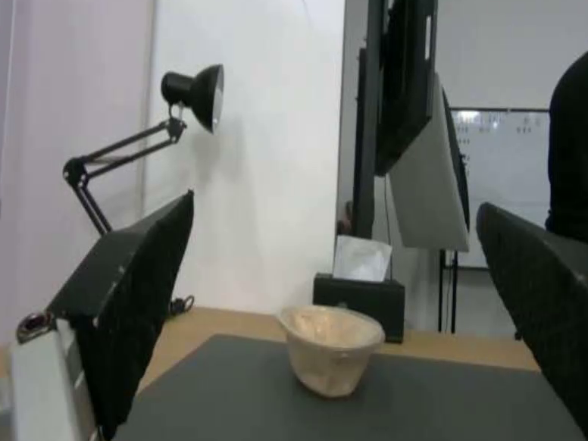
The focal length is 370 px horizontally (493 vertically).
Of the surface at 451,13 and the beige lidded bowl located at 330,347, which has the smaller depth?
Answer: The beige lidded bowl located at 330,347.
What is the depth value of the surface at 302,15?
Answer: 3.3 ft.
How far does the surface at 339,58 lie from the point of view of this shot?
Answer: 3.2 ft.
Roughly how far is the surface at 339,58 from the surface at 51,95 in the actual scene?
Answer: 2.6 ft.
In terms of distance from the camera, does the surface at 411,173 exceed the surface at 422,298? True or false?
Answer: False.
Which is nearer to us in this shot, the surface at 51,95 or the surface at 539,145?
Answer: The surface at 51,95.
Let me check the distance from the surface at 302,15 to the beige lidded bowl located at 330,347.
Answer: 2.5 ft.
